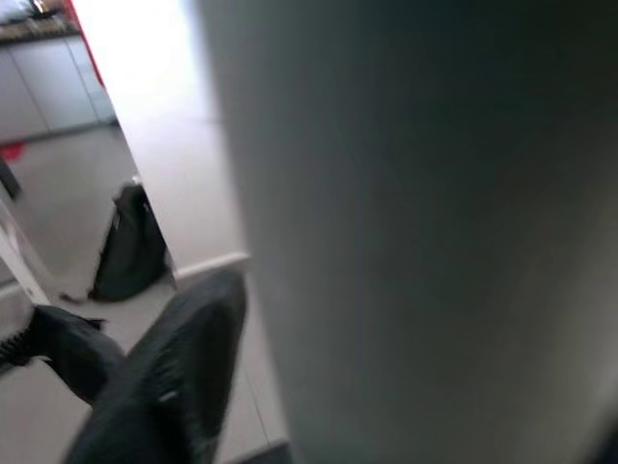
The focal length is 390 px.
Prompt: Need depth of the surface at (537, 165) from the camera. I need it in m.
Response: 0.071 metres.

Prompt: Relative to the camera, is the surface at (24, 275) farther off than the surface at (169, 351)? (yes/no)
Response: Yes.

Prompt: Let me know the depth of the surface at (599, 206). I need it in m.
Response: 0.071 metres.

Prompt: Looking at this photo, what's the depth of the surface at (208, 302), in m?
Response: 0.081 metres.

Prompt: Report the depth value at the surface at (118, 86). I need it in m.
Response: 0.957 metres.

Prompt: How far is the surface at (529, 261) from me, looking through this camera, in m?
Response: 0.082 metres.

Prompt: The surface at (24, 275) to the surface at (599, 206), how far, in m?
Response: 1.158 metres.

